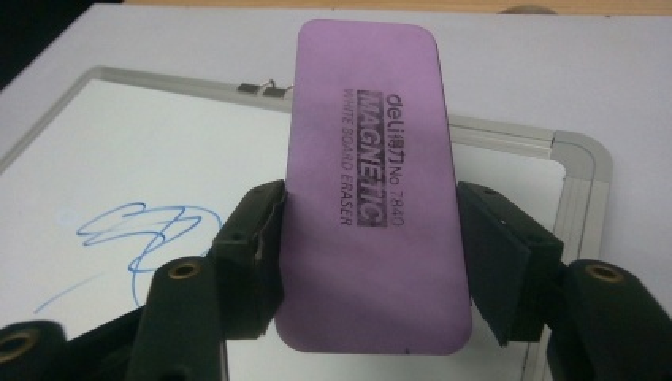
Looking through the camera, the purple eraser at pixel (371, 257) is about 3.4 in away.
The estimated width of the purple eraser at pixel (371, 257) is 1.8 in.
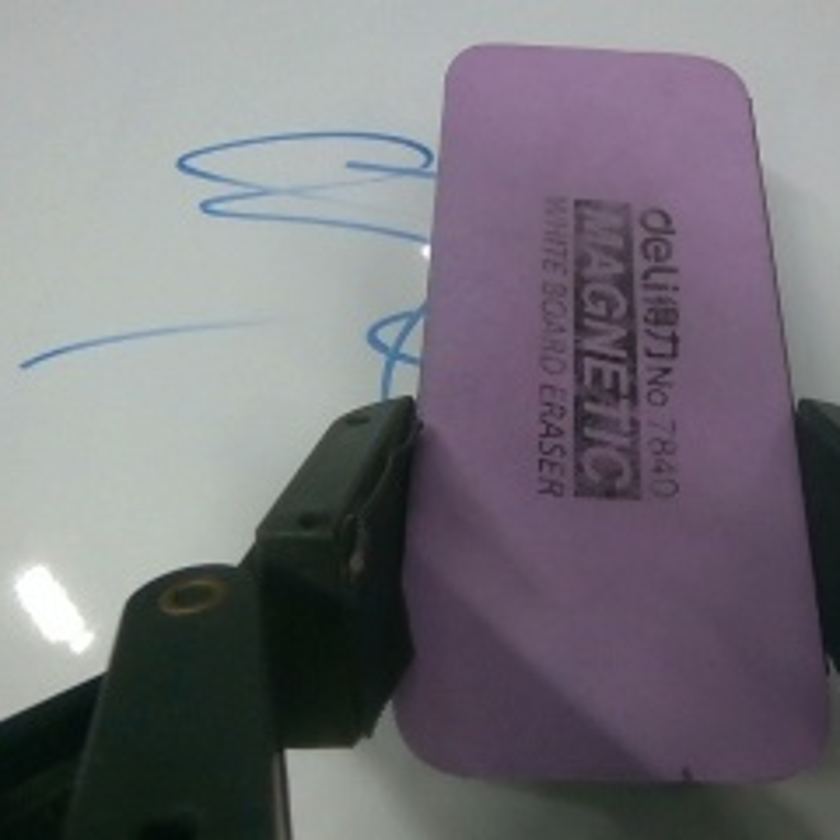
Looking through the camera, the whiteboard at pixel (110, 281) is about 6.1 in away.
